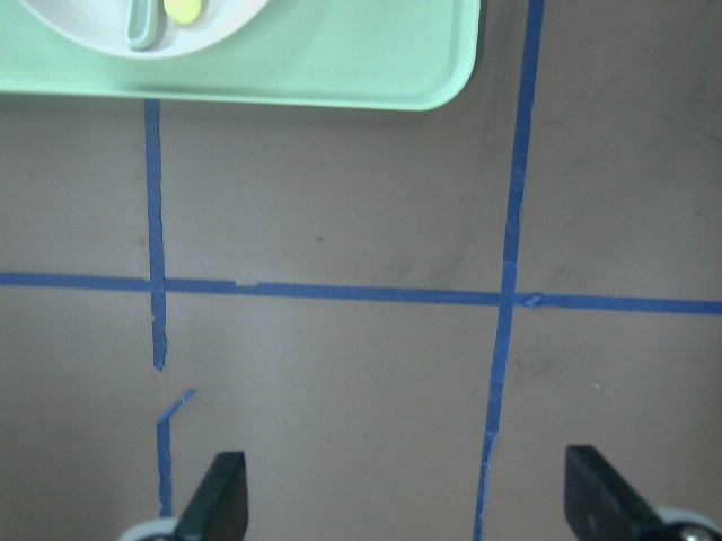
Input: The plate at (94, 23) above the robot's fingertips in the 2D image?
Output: yes
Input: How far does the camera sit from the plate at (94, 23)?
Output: 31 centimetres
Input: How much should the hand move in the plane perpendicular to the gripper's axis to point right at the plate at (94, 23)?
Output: 17 centimetres left / 19 centimetres up
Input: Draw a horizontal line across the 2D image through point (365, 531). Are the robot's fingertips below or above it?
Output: above
